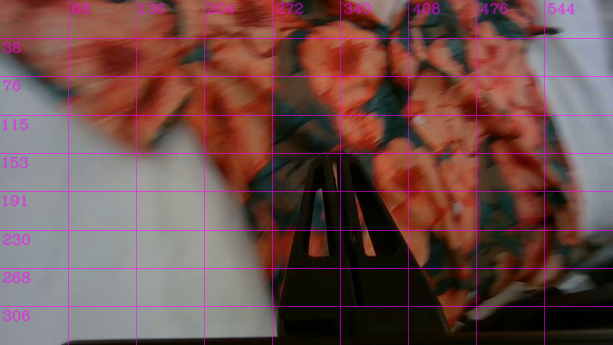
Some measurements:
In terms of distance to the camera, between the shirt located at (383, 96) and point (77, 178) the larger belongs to the shirt located at (383, 96).
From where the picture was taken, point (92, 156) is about 238 mm away.
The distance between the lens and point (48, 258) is 220 mm.
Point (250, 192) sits 269 mm from the camera.
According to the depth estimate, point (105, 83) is 245 mm from the camera.
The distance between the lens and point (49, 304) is 216 mm.
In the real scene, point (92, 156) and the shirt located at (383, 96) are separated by 290 mm, point to point.
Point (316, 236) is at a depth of 276 mm.
